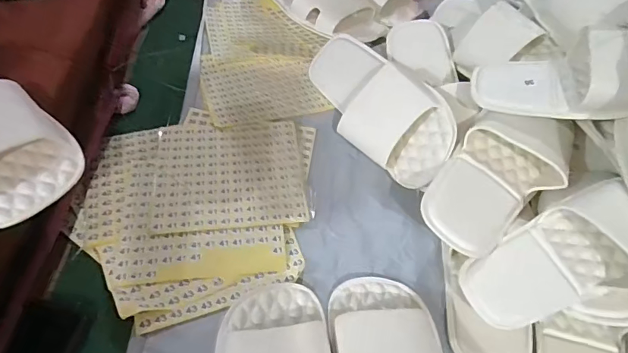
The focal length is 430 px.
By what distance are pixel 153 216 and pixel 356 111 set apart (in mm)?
270

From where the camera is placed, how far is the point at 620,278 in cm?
38.2

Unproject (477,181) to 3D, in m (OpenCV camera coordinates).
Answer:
(0.179, 0.006, 0.458)

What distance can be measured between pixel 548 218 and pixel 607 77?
0.155 meters

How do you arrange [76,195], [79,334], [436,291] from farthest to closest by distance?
1. [76,195]
2. [436,291]
3. [79,334]

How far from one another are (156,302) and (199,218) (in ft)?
0.317

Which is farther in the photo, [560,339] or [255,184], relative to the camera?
[255,184]

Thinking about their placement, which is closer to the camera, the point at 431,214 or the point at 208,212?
the point at 431,214

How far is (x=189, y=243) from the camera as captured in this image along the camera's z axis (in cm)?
45.7

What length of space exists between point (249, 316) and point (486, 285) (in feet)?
0.744

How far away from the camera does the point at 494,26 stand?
1.761ft

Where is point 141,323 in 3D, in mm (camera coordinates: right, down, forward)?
(-157, 135, 404)

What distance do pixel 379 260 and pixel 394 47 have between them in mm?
320

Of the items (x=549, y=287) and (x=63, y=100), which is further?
(x=63, y=100)

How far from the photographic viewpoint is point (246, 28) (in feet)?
2.335

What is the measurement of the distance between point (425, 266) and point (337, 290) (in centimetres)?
10.3

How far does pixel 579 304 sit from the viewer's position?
1.241 ft

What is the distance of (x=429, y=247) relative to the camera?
47.8 cm

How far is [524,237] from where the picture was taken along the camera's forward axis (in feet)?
1.371

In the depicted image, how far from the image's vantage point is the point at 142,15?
691 mm

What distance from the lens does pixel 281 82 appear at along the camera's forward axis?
638mm

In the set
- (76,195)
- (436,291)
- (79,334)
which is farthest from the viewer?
(76,195)

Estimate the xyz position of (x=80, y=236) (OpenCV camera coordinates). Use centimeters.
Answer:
(-24.2, 6.2, 46.4)
